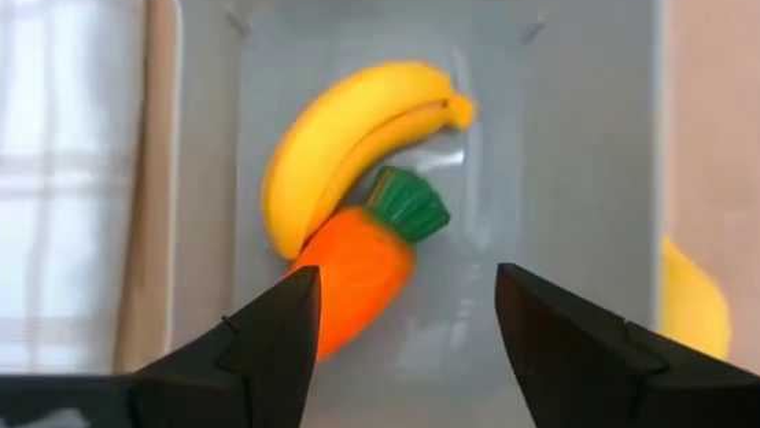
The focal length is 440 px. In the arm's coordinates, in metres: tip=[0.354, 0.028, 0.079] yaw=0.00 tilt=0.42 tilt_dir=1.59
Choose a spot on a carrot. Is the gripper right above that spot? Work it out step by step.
Carrot: at (360, 247)
Where the gripper would land: (396, 268)
Error right in the picture ≈ -0.013 m
Error up in the picture ≈ 0.007 m
Picture right, in the arm's axes = (cos(yaw), sin(yaw)) = (cos(0.00), sin(0.00)) = (1.000, 0.000)
Picture up, in the arm's axes = (-sin(yaw), cos(yaw)) = (0.000, 1.000)
Move = error right × picture right + error up × picture up = -0.013 × (1.000, 0.000) + 0.007 × (0.000, 1.000) = (-0.013, 0.007) m
New position = tip + move = (0.354, 0.028) + (-0.013, 0.007) = (0.341, 0.035) m
Length of the move = √((-0.013)² + 0.007²) = 0.015 m
Lined up (within 0.02 m)? 0.015 < 0.02, so yes
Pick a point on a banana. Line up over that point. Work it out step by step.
Banana: at (384, 109)
Where the gripper would land: (396, 268)
Error right in the picture ≈ -0.004 m
Error up in the picture ≈ 0.058 m
Picture right, in the arm's axes = (cos(yaw), sin(yaw)) = (cos(0.00), sin(0.00)) = (1.000, 0.000)
Picture up, in the arm's axes = (-sin(yaw), cos(yaw)) = (0.000, 1.000)
Move = error right × picture right + error up × picture up = -0.004 × (1.000, 0.000) + 0.058 × (0.000, 1.000) = (-0.004, 0.058) m
New position = tip + move = (0.354, 0.028) + (-0.004, 0.058) = (0.350, 0.086) m
Length of the move = √((-0.004)² + 0.058²) = 0.058 m
Lined up to begin with (within 0.02 m)? 0.058 ≥ 0.02, so no
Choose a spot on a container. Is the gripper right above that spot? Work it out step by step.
Container: at (537, 26)
Where the gripper would land: (396, 268)
Error right in the picture ≈ 0.066 m
Error up in the picture ≈ 0.104 m
Picture right, in the arm's axes = (cos(yaw), sin(yaw)) = (cos(0.00), sin(0.00)) = (1.000, 0.000)
Picture up, in the arm's axes = (-sin(yaw), cos(yaw)) = (0.000, 1.000)
Move = error right × picture right + error up × picture up = 0.066 × (1.000, 0.000) + 0.104 × (0.000, 1.000) = (0.066, 0.104) m
New position = tip + move = (0.354, 0.028) + (0.066, 0.104) = (0.420, 0.132) m
Length of the move = √(0.066² + 0.104²) = 0.123 m
Lined up (within 0.02 m)? 0.123 ≥ 0.02, so no
